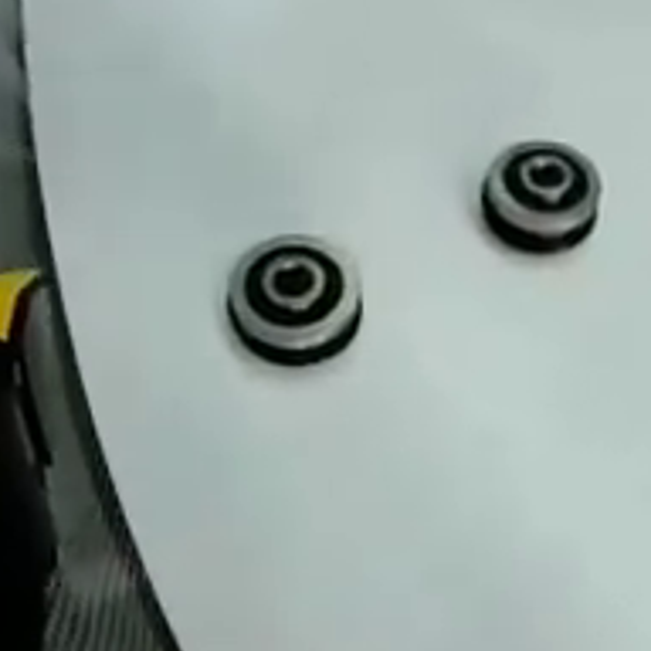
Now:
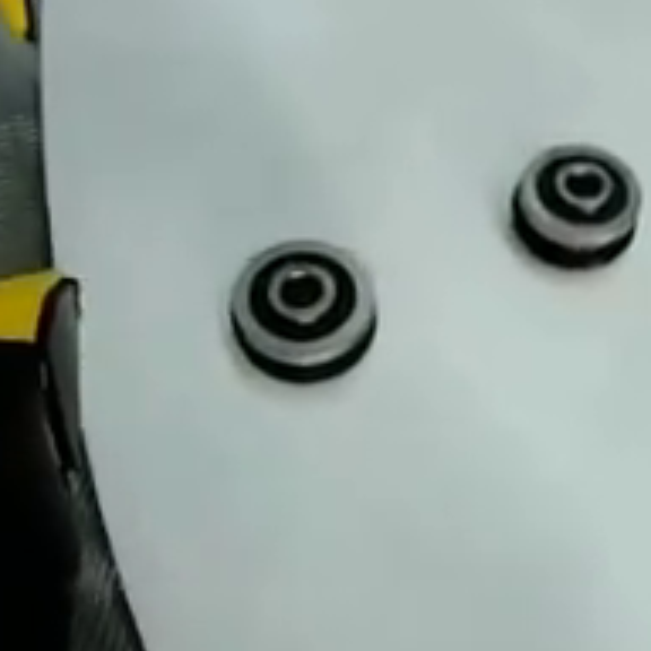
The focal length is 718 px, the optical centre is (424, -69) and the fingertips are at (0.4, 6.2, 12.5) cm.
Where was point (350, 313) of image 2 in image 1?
[339, 301]
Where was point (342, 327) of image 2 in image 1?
[331, 313]
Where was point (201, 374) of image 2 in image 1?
[200, 360]
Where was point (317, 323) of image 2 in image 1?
[308, 310]
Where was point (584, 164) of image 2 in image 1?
[547, 157]
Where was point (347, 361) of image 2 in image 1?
[337, 345]
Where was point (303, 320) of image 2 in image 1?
[295, 307]
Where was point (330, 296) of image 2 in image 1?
[320, 285]
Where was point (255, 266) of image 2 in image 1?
[249, 258]
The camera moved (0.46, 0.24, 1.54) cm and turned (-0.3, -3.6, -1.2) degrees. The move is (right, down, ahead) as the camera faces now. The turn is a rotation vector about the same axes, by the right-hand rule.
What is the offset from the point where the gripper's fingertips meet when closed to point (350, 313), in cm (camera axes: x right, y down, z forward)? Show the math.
In image 1: (339, 301)
Lens distortion: too large to triangulate
Estimated depth ~ 18.2 cm
Right of the camera ~ -2.1 cm
Down from the camera ~ 10.8 cm
Offset = (right, down, depth) - fingertips = (-2.1, 10.8, 18.2) - (0.4, 6.2, 12.5) = (-2.5, 4.6, 5.7) cm
Is that point where the fingertips would close? no
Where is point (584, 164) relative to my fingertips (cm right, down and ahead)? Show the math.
In image 1: (547, 157)
Lens distortion: too large to triangulate
Estimated depth ~ 22.7 cm
Right of the camera ~ 5.4 cm
Down from the camera ~ 7.8 cm
Offset = (right, down, depth) - fingertips = (5.4, 7.8, 22.7) - (0.4, 6.2, 12.5) = (5.0, 1.6, 10.2) cm
Is that point where the fingertips would close? no
